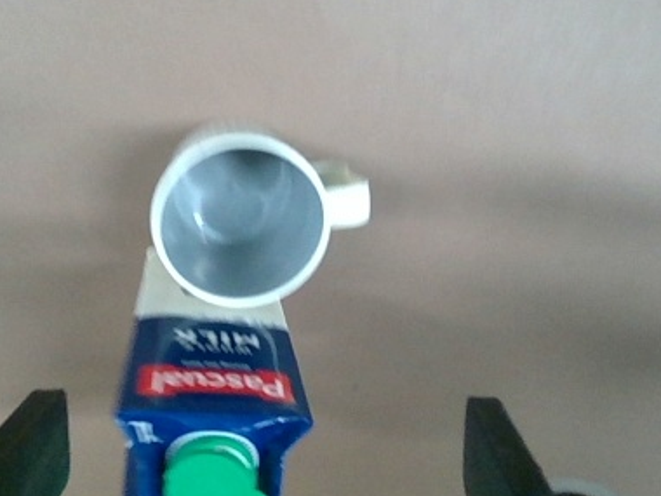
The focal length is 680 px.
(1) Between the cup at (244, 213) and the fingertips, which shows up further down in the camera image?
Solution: The fingertips.
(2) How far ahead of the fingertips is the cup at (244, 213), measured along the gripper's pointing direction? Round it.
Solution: Roughly 25 centimetres.
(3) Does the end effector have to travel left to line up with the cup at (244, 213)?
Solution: yes
